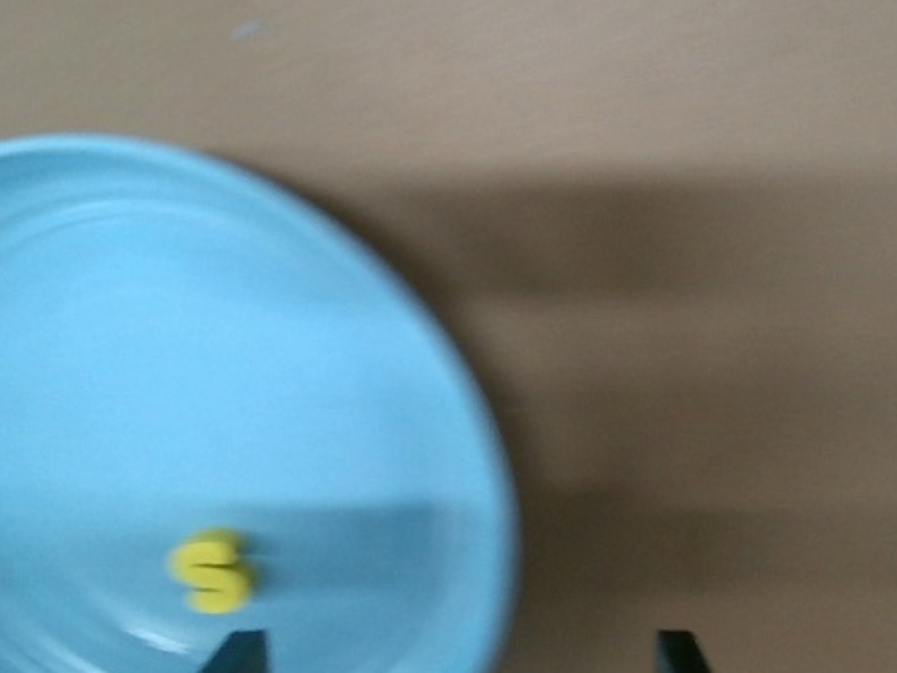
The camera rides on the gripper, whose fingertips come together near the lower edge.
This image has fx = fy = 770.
how much the gripper must go left-right, up-down and front-back for touching the blue plate at 50,377? 11.5 centimetres to the left, then 5.5 centimetres up, then 4.8 centimetres forward
